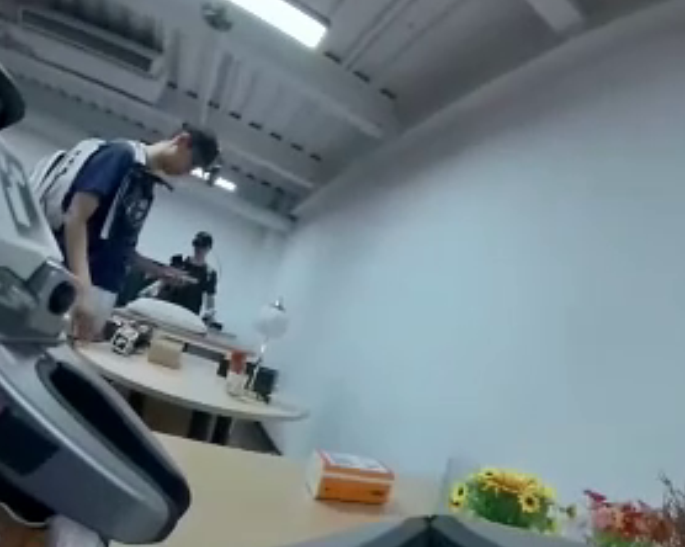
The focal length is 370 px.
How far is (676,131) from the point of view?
0.894 meters

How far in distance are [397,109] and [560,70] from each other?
153.9cm

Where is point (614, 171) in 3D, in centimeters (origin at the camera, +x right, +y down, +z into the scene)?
(91.5, -39.7, 107.6)

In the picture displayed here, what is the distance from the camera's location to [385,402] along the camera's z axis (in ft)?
5.836

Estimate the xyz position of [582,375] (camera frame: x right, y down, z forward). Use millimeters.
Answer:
(695, 287, 909)

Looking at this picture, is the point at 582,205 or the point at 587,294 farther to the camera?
the point at 582,205

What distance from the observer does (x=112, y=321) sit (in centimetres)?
149.2

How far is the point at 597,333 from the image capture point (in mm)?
917

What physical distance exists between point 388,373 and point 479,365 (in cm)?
63.5

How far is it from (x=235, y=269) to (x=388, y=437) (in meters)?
3.725

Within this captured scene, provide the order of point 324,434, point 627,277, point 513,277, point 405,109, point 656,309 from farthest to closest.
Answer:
point 405,109 > point 324,434 > point 513,277 > point 627,277 > point 656,309

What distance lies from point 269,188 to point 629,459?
5.167 metres

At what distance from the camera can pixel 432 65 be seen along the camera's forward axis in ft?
8.004

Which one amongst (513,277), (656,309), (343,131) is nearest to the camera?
(656,309)

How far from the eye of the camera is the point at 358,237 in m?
2.912

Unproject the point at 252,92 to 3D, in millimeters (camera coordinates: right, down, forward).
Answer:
(-917, -1767, 3659)

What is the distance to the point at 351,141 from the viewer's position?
3.860 meters

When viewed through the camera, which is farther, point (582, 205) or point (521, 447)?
point (582, 205)

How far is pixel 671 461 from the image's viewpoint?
578mm

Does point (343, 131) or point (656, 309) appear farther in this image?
point (343, 131)

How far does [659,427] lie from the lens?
0.643m

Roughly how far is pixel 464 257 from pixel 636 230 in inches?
32.13

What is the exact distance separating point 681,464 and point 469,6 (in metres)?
2.387
